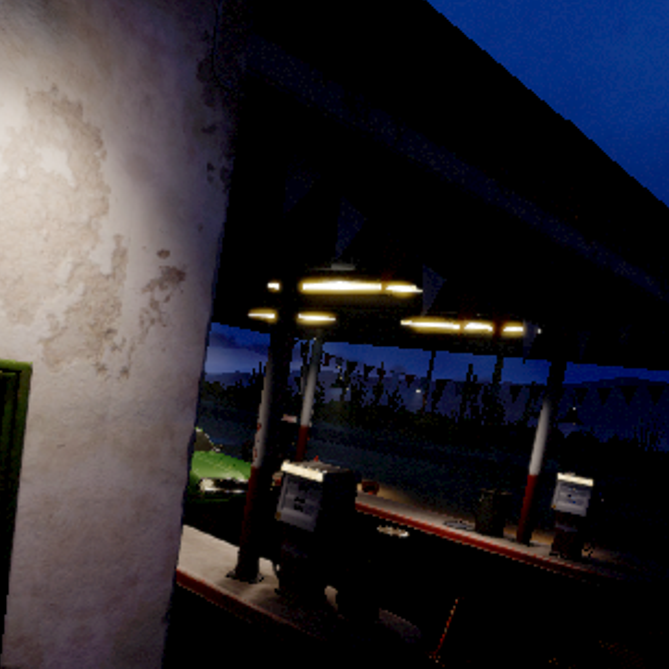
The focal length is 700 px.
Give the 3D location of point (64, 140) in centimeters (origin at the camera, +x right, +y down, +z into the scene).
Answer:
(-108, -74, 285)

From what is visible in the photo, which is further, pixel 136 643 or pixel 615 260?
pixel 615 260

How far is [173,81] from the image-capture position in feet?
10.6

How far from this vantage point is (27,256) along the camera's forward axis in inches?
108

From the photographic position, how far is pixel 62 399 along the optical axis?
285 cm

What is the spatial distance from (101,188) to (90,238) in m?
0.21

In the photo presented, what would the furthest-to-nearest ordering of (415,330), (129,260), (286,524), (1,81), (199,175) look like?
(415,330) > (286,524) > (199,175) > (129,260) > (1,81)

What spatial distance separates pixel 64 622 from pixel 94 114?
85.3 inches

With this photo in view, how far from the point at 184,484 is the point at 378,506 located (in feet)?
41.0

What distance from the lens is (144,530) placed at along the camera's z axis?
3.17m

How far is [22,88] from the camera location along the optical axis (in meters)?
2.72

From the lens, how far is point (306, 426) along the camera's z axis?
1784cm

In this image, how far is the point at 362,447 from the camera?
30673mm

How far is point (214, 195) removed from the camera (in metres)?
3.41

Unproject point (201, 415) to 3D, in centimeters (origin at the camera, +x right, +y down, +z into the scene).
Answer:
(-731, 446, 3719)

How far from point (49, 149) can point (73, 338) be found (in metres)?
0.73

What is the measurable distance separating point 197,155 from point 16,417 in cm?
144

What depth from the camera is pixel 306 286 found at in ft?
36.1

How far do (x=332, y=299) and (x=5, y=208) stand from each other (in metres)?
10.3

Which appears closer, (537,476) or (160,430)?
(160,430)

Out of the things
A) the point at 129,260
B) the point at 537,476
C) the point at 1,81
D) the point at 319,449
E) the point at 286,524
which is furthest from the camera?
the point at 319,449

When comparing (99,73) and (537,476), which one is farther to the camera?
(537,476)

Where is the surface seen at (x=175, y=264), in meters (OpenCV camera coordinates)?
(-0.74, -0.30, 3.26)
